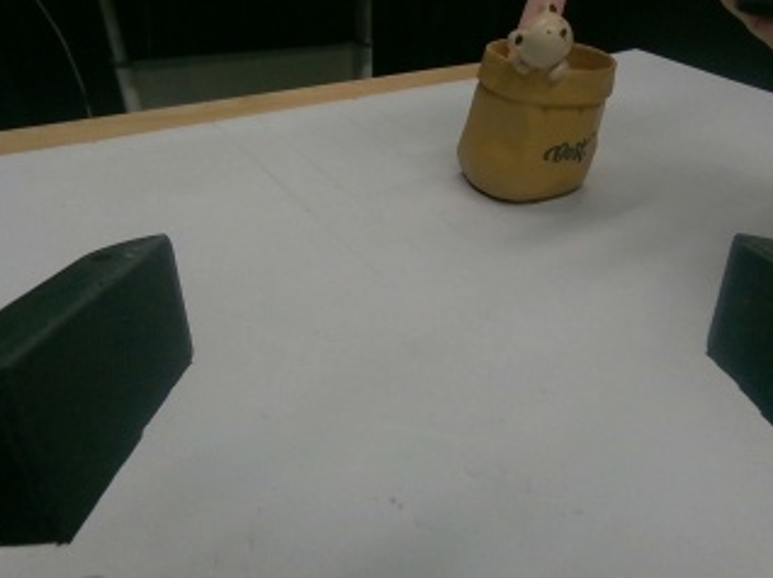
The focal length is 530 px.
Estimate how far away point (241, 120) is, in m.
0.392
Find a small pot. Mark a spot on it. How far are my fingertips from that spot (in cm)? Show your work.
Where the fingertips would meet: at (447, 264), depth ≈ 10.8 cm
Small pot: at (535, 120), depth ≈ 28.6 cm
Forward = object depth − fingertip depth = 28.6 − 10.8 = 17.8 cm
Right of the fingertips ≈ 5.6 cm
Down from the fingertips ≈ -8.6 cm
Straight-line distance = √(forward² + right² + down²) = √(17.8² + 5.6² + (-8.6)²) = 20.5 cm
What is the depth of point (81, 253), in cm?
24.7
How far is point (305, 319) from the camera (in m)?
0.223
